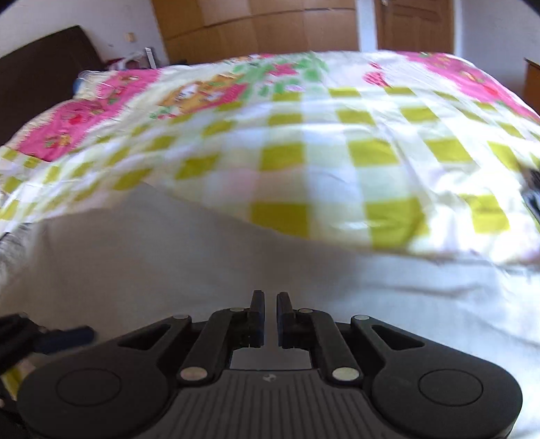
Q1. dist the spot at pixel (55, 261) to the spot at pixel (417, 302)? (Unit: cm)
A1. 36.3 centimeters

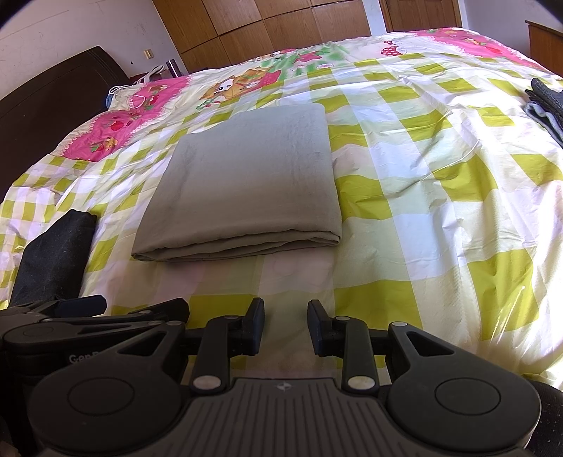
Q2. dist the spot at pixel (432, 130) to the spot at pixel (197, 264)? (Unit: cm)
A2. 29.1 centimeters

